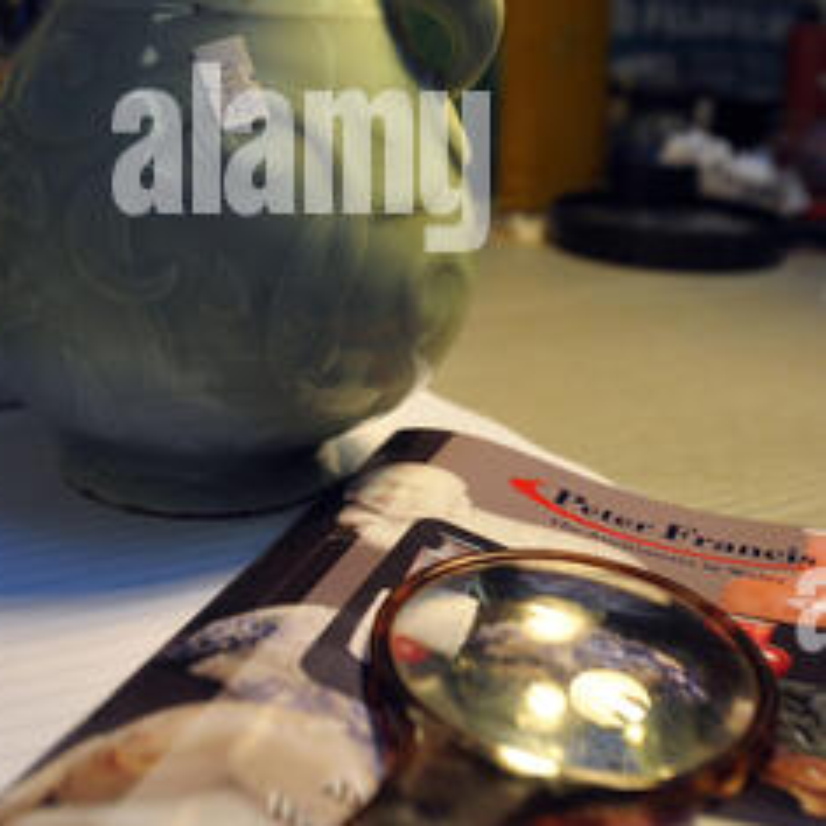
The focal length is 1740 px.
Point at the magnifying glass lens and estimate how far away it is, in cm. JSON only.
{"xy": [572, 673], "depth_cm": 37.2}
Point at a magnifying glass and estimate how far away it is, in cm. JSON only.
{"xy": [512, 747], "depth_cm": 34.4}
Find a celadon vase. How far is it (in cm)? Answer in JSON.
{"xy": [138, 187], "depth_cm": 43.2}
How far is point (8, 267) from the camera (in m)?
0.446
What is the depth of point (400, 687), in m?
0.362
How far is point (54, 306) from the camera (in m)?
0.439
